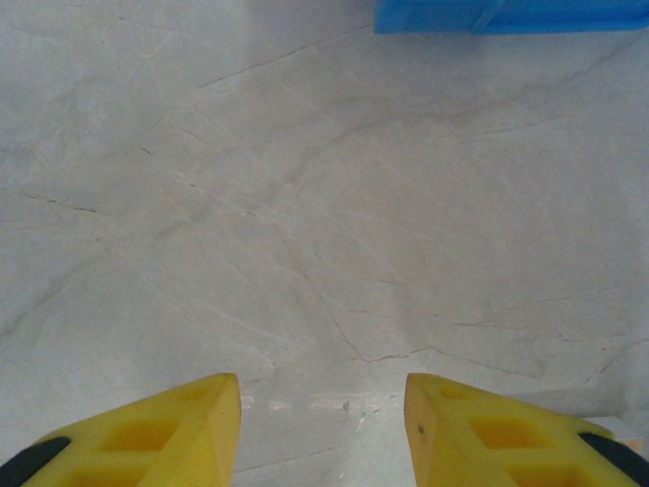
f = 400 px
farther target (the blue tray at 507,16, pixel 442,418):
The blue tray at 507,16.
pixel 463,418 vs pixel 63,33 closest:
Pixel 463,418.
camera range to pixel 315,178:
8 in.
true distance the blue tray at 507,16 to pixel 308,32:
3 in.
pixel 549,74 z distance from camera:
8 in.
